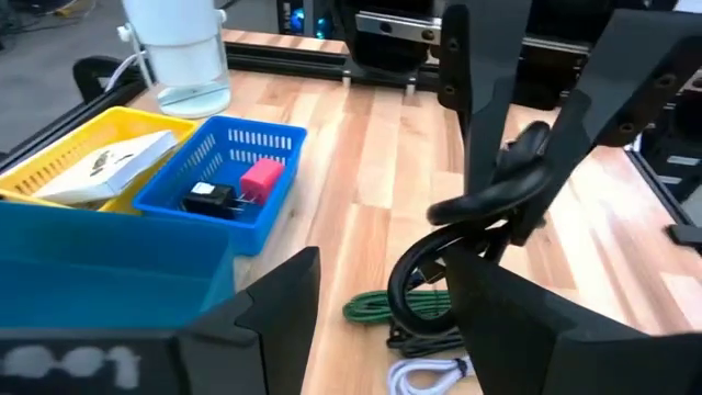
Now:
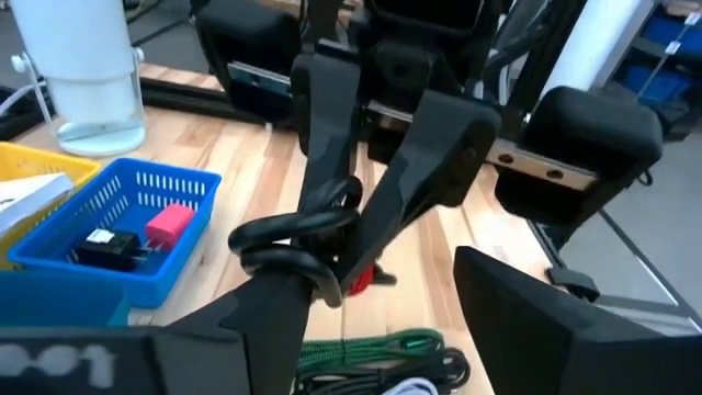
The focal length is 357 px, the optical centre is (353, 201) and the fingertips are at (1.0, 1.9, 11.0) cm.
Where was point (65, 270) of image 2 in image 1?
[179, 217]
